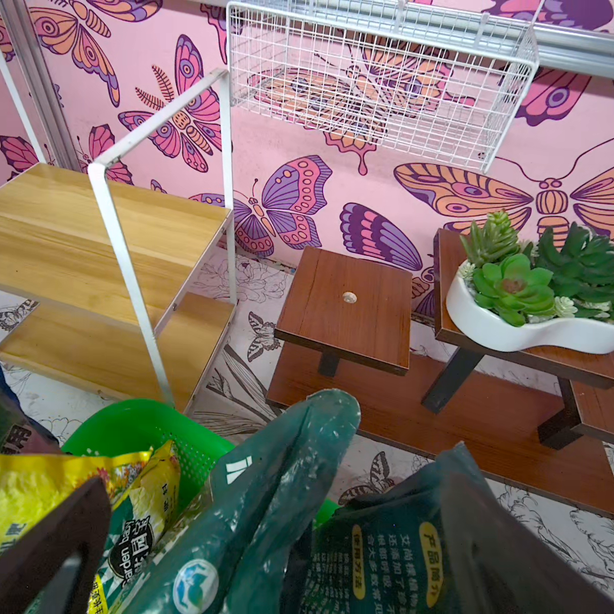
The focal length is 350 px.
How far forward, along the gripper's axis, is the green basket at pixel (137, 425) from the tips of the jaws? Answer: Around 228 millimetres forward.
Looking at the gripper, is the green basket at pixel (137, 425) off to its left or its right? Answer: Left, I think.
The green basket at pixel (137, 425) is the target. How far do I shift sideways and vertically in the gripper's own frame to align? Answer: Move 161 millimetres left and 205 millimetres down.
